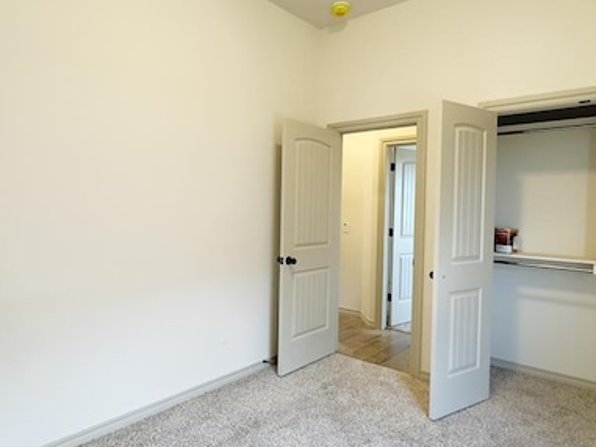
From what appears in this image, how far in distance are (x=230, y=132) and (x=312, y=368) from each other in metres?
2.05

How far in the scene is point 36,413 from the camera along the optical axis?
2025 millimetres

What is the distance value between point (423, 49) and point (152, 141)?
223 centimetres

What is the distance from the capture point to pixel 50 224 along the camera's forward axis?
2.05 meters

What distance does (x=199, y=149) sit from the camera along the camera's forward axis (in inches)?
110

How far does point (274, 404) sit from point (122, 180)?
5.81 ft

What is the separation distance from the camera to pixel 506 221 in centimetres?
345

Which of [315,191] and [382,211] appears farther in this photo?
[382,211]

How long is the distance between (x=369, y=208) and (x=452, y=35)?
216cm

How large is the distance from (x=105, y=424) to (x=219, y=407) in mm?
704

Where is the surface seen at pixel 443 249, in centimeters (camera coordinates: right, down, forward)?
(91, 16, 263)

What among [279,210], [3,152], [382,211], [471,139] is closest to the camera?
[3,152]

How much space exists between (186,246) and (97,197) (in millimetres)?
693

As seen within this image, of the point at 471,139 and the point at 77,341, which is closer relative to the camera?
the point at 77,341

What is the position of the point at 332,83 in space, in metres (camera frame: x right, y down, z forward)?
(0.31, -1.30, 3.75)

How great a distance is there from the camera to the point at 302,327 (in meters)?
3.44

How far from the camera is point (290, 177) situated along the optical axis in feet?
10.5

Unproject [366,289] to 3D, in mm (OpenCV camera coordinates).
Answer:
(818, 800, 4967)

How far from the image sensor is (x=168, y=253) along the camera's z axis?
8.58 ft

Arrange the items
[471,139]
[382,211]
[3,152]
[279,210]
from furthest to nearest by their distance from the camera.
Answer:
[382,211] > [279,210] > [471,139] > [3,152]

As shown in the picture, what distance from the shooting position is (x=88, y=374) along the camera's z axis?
2230mm

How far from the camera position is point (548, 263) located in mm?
3158

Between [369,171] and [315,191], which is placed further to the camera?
[369,171]
